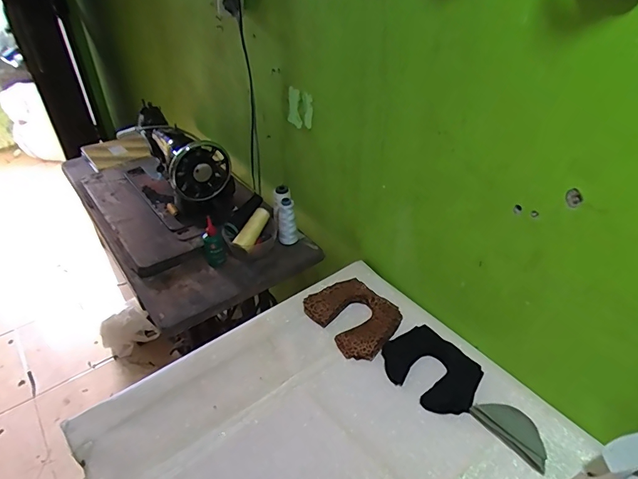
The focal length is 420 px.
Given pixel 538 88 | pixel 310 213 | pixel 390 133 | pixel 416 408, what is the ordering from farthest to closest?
pixel 310 213 > pixel 390 133 > pixel 416 408 > pixel 538 88

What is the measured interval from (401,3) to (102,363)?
1.54 meters

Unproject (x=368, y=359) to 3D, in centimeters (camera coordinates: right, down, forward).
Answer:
(8.6, 20.8, 72.6)

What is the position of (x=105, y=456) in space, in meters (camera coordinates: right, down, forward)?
(-0.309, 0.314, 0.607)

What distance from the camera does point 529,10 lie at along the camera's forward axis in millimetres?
478

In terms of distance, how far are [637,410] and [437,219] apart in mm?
378

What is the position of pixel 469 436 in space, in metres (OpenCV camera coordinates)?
(0.223, 0.292, 0.621)

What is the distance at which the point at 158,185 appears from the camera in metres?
1.18

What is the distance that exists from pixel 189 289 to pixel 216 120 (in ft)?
2.34

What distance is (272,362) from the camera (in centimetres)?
72.5

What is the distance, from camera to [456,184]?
64.7cm

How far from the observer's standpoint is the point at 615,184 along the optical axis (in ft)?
1.57

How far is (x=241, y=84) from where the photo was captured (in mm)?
1242

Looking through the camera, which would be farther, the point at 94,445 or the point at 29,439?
the point at 29,439

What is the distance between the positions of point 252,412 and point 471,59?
60.4 centimetres

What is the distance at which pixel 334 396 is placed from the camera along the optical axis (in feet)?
2.21

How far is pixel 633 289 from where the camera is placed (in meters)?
0.52

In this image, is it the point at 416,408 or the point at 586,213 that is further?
the point at 416,408

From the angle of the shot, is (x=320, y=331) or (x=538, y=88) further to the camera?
(x=320, y=331)

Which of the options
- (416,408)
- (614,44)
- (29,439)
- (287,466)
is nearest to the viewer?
(614,44)

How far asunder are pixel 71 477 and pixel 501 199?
1405 millimetres

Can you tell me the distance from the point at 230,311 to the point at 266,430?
65.1cm

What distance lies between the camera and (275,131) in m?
1.02
